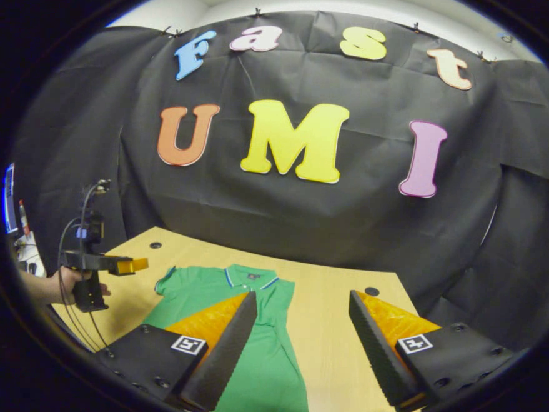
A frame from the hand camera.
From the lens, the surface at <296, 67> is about 60.3 cm away.
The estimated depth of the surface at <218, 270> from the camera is 63.8 cm.
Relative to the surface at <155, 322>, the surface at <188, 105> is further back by 36.2 cm.
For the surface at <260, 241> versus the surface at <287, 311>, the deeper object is the surface at <260, 241>.
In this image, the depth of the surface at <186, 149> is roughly 74.9 cm.
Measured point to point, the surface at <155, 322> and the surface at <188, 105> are 88.2 cm apart.
